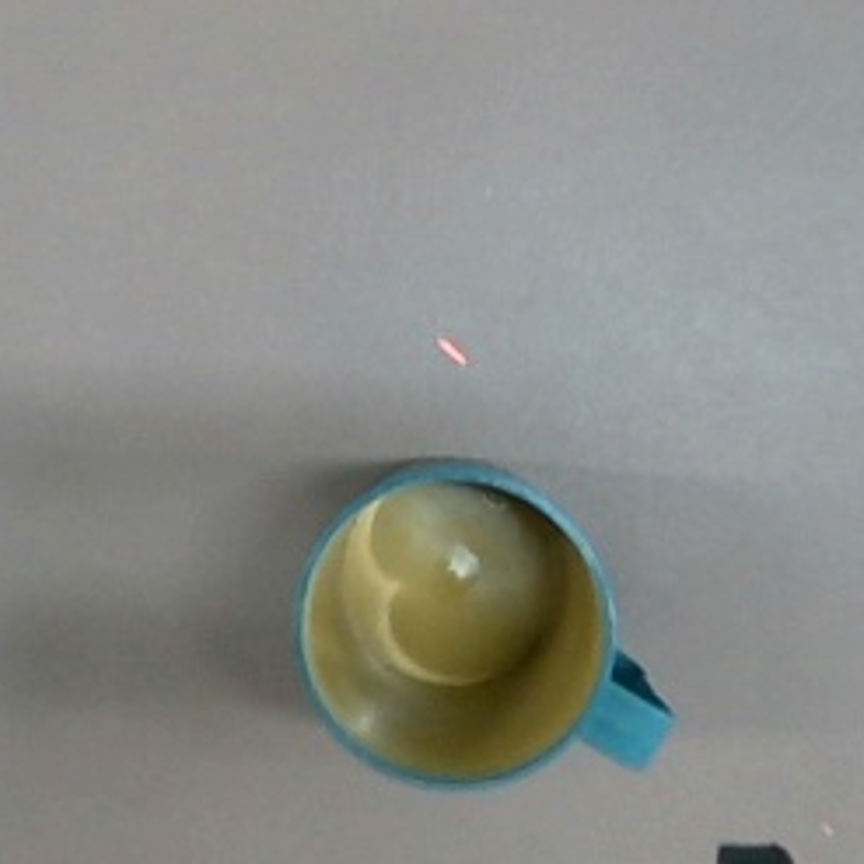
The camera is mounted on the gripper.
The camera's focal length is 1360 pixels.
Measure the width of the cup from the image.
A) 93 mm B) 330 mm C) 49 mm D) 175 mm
A)
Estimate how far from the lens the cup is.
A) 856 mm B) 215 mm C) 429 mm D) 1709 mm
C)
